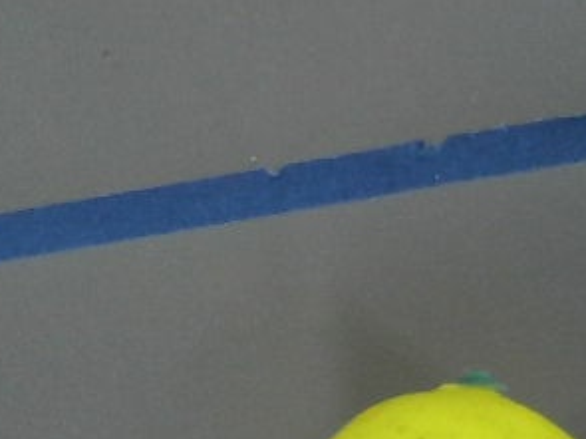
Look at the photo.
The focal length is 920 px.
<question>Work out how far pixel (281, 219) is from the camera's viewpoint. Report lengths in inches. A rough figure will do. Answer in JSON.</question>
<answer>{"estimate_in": 7}</answer>
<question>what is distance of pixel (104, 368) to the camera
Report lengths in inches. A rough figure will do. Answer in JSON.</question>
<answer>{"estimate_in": 7}</answer>
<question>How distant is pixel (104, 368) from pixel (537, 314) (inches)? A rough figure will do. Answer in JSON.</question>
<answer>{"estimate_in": 3}</answer>
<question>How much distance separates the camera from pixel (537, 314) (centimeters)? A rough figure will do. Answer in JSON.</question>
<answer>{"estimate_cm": 18}</answer>
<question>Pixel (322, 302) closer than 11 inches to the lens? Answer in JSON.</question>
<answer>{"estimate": true}</answer>
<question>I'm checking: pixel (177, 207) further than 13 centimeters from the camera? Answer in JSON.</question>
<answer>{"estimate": true}</answer>
